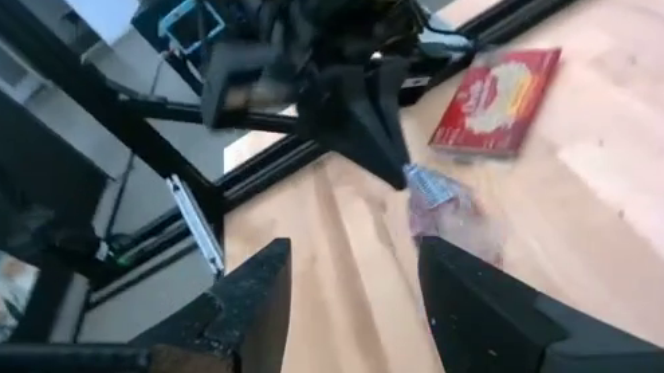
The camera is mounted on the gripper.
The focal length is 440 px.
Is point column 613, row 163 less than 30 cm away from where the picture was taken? no
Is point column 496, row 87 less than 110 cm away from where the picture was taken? yes
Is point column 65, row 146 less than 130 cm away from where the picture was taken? no
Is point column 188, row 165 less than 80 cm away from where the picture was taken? yes
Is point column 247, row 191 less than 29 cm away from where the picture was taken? no
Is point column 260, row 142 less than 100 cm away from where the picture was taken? yes
